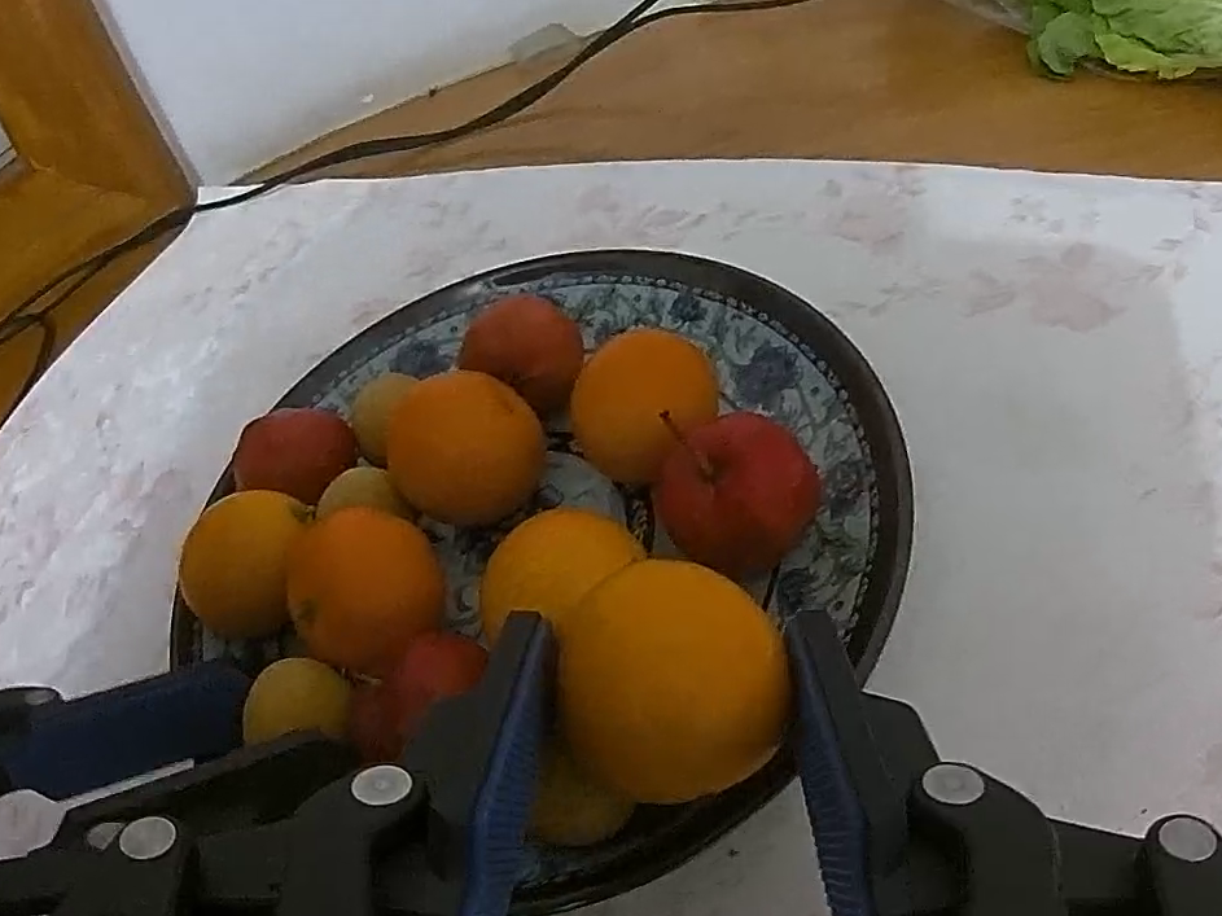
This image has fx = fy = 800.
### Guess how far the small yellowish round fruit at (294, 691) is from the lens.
13.3 cm, roughly.

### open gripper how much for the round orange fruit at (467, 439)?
Approximately 3.5 cm.

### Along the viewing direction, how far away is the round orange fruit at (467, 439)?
Roughly 16.7 cm.

